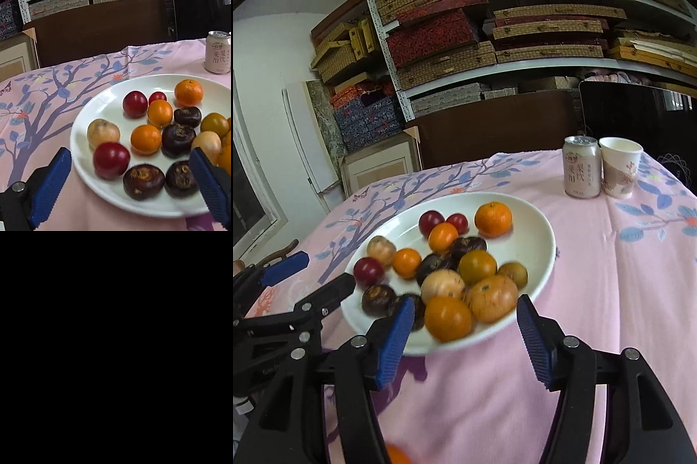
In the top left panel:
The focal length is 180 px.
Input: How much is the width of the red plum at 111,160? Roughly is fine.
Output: Around 4 centimeters across.
